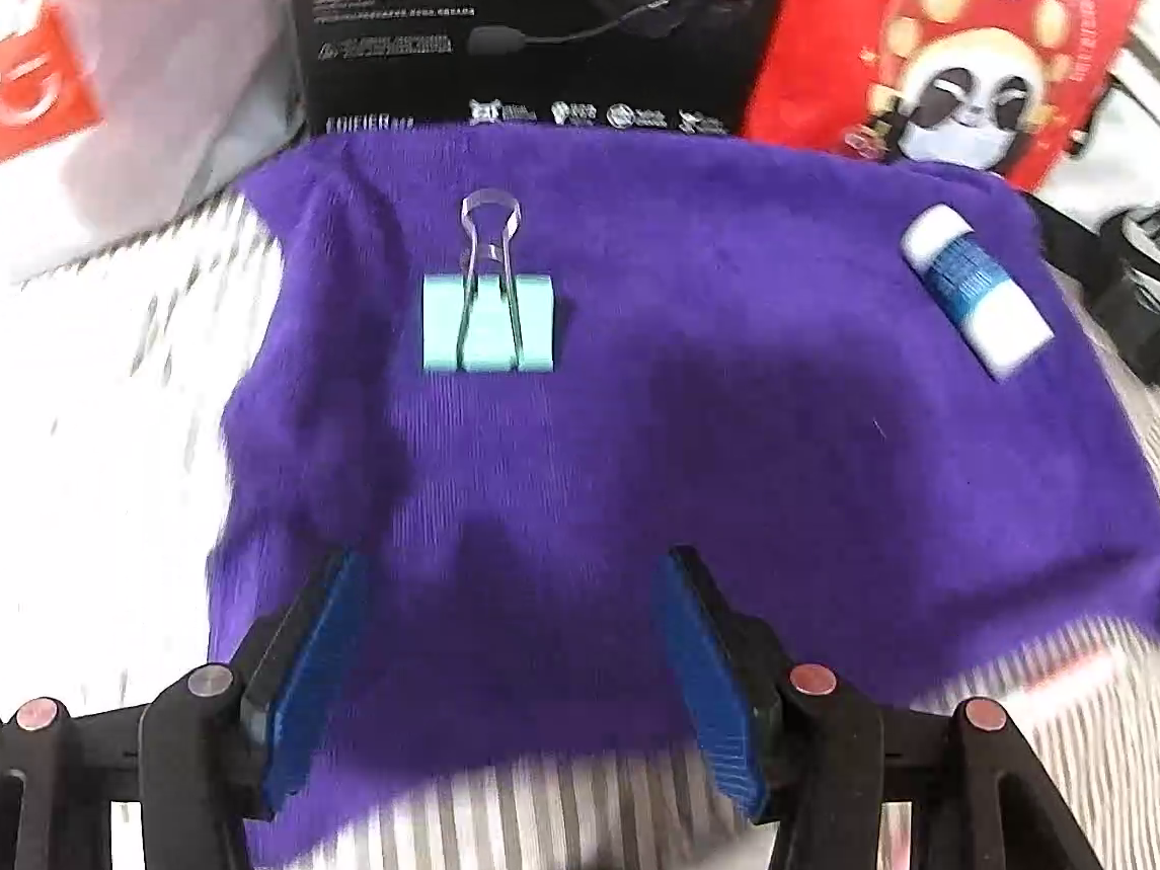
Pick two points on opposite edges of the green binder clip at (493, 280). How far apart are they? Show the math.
Actual size ~ 4.0 cm
Edges: (423, 280), (550, 280)
Apparent size = 550 - 423 = 127 px
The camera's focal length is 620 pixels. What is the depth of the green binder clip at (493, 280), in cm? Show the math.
Distance from the camera = focal length * actual size / apparent size = 620 * 4.0 / 127 = 19.5 cm
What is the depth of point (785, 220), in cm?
24.4
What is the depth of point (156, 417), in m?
0.191
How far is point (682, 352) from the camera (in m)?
0.211
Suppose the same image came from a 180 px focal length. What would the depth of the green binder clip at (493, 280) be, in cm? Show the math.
Distance from the camera = focal length * actual size / apparent size = 180 * 4.0 / 127 = 5.7 cm
